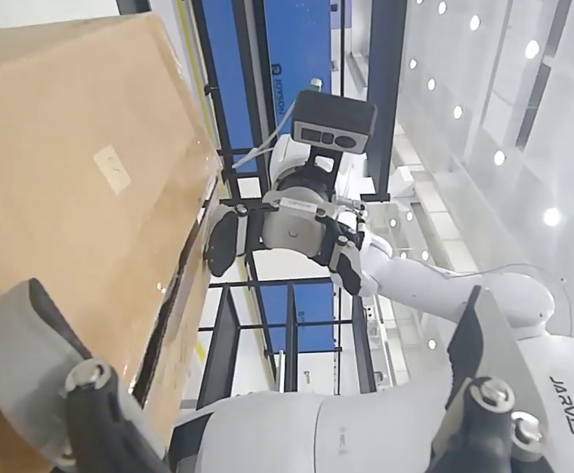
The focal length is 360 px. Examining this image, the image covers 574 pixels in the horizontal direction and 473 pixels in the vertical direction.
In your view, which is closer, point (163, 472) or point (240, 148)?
point (163, 472)

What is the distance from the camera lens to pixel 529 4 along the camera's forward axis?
4.549m

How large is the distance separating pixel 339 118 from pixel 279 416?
1.457ft

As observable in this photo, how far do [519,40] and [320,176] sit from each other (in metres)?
5.831

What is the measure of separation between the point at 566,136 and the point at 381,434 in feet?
18.016

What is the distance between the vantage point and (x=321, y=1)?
2634 mm

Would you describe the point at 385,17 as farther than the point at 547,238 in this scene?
No

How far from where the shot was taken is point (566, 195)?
15.069 ft

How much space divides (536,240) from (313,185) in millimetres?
5593

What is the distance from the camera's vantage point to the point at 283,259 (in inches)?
150.86

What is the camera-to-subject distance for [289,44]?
2.810 m

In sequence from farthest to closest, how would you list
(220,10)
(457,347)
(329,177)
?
(220,10)
(329,177)
(457,347)

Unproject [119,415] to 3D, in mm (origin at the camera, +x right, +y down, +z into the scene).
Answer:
(-35, 37, 72)

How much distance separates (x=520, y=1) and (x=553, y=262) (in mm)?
3406

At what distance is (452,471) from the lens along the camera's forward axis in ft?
0.195

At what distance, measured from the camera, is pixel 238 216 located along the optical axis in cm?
31.8

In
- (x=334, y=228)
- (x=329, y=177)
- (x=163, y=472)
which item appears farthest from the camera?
(x=329, y=177)

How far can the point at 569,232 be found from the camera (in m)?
4.487

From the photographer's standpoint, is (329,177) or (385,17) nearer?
(329,177)

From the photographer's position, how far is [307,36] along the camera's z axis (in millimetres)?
2768

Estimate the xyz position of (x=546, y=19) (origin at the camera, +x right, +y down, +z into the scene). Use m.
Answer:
(3.152, -2.657, 4.389)

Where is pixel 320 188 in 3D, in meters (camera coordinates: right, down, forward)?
(0.035, -0.050, 0.385)

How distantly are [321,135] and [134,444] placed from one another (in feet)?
0.913
